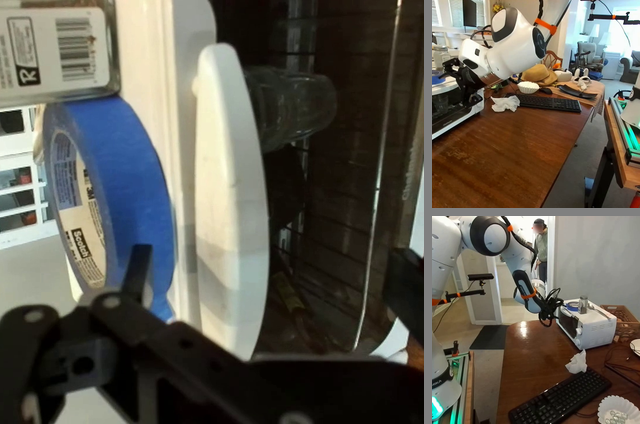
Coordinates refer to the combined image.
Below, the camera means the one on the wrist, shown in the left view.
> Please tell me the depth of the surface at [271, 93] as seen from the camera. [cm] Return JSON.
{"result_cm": 23.6}
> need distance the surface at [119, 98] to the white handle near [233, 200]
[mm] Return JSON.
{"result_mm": 78}
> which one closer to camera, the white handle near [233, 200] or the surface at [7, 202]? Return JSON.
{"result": "white handle near [233, 200]"}
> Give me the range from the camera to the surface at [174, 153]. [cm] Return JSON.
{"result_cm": 16.7}
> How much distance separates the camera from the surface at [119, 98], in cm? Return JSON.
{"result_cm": 18.7}
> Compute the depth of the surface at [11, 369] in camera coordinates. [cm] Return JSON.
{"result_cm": 8.7}
